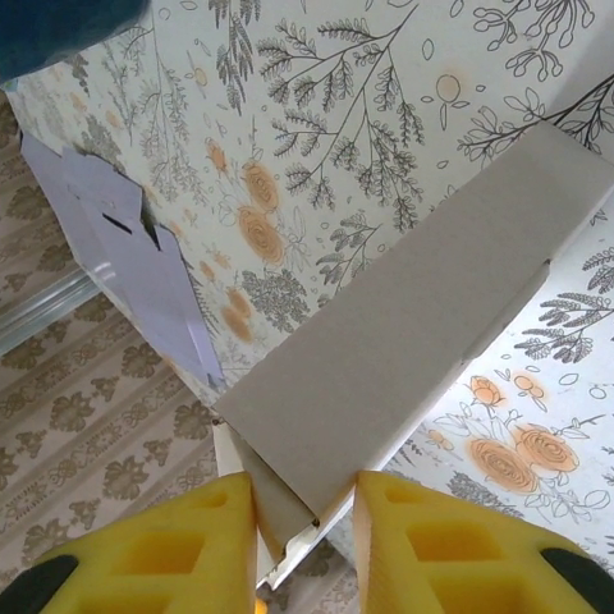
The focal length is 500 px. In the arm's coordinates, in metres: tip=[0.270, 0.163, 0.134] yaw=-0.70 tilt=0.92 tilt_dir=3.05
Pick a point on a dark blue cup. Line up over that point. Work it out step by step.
Dark blue cup: at (4, 39)
Where the gripper would land: (319, 485)
Error right in the image ≈ -0.220 m
Error up in the image ≈ 0.003 m
Image right, in the arm's axes = (cos(yaw), sin(yaw)) = (cos(-0.70), sin(-0.70)) = (0.765, -0.644)
Image up, in the arm's axes = (-sin(yaw), cos(yaw)) = (0.644, 0.765)
Move = error right × image right + error up × image up = -0.220 × (0.765, -0.644) + 0.003 × (0.644, 0.765) = (-0.166, 0.144) m
Target = tip + move = (0.270, 0.163) + (-0.166, 0.144) = (0.104, 0.307) m
Distance to move = √((-0.166)² + 0.144²) = 0.220 m
Lined up already (within 0.02 m)? 0.220 ≥ 0.02, so no
